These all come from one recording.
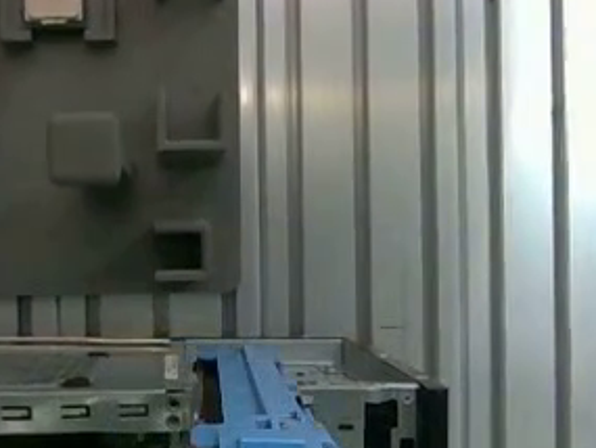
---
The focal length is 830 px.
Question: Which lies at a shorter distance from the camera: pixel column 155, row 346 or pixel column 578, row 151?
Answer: pixel column 155, row 346

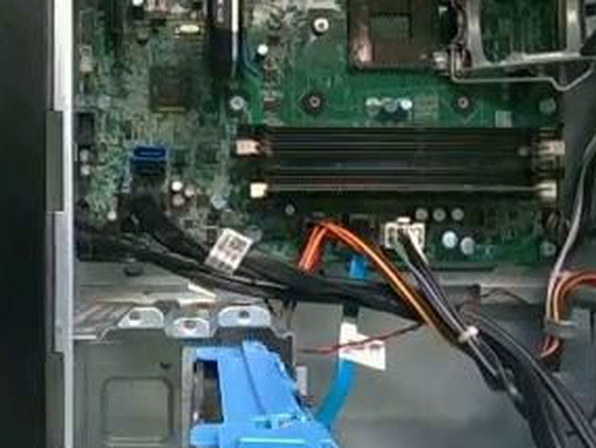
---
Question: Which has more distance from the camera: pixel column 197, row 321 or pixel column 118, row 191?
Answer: pixel column 118, row 191

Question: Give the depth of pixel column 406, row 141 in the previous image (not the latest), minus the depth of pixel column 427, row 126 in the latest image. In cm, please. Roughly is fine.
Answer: 9 cm

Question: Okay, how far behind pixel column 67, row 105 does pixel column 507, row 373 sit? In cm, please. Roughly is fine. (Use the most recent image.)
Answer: approximately 11 cm

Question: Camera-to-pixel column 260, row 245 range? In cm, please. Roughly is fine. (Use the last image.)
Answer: approximately 41 cm

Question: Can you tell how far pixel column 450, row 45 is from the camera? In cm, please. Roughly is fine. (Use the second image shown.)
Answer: approximately 42 cm

